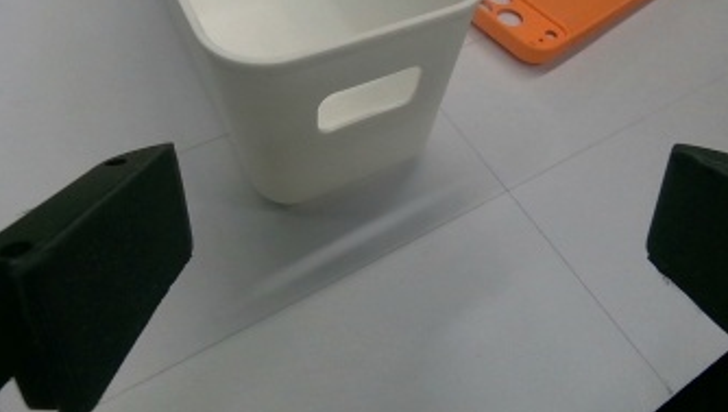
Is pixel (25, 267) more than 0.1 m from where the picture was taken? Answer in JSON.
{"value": false}
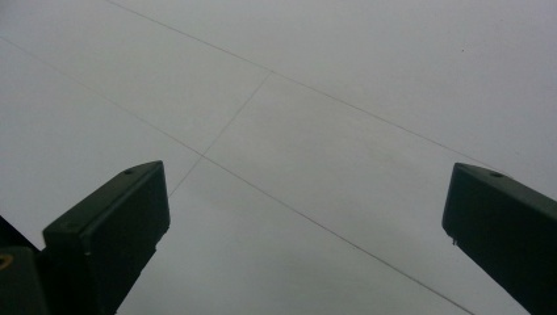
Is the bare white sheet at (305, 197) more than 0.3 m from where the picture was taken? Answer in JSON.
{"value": false}
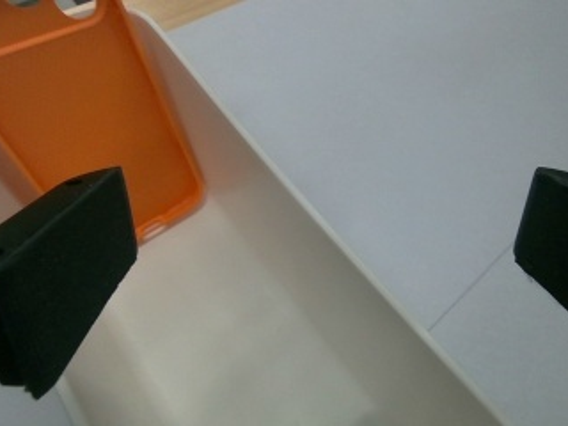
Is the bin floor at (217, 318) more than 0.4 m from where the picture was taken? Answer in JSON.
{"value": false}
